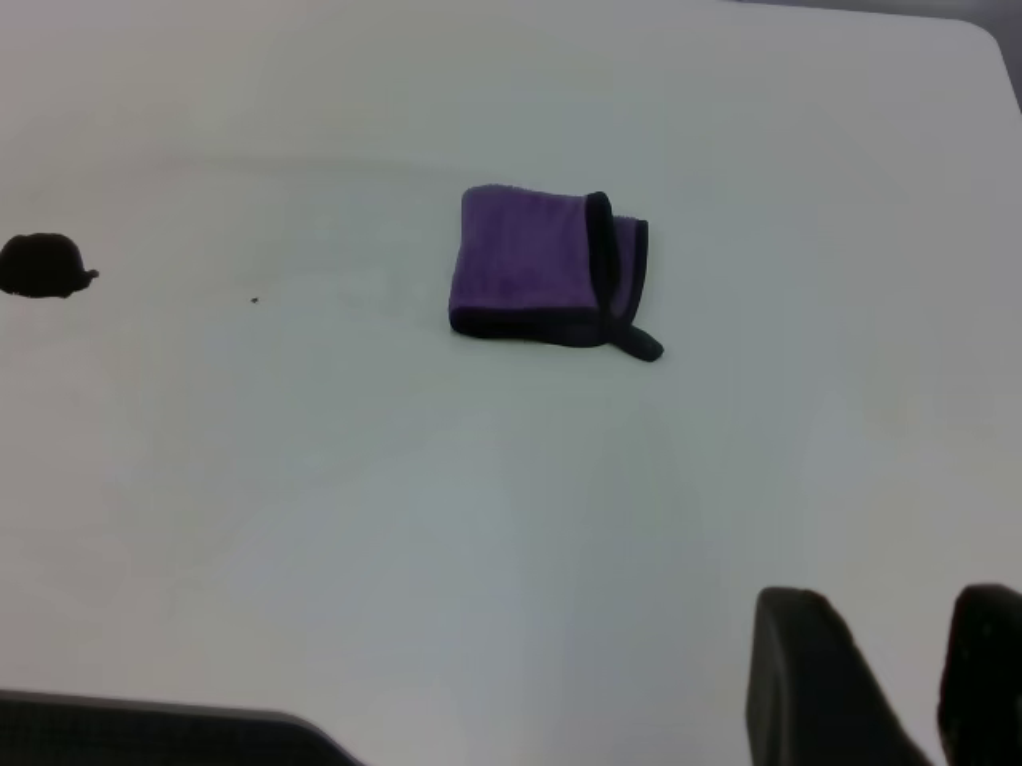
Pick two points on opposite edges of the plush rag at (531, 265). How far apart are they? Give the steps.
Real size ≈ 11.5 cm
Edges: (458, 256), (643, 280)
Size in the image = sqrt((643 - 458)^2 + (280 - 256)^2) = 187 px
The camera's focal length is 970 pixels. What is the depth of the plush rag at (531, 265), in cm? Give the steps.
Distance = focal length * real size / size in the image = 970 * 11.5 / 187 = 59.7 cm
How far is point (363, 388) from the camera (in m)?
0.560
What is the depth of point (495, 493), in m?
0.524
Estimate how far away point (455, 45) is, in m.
0.727
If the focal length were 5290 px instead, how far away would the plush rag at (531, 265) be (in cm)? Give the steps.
Distance = focal length * real size / size in the image = 5290 * 11.5 / 187 = 325.3 cm
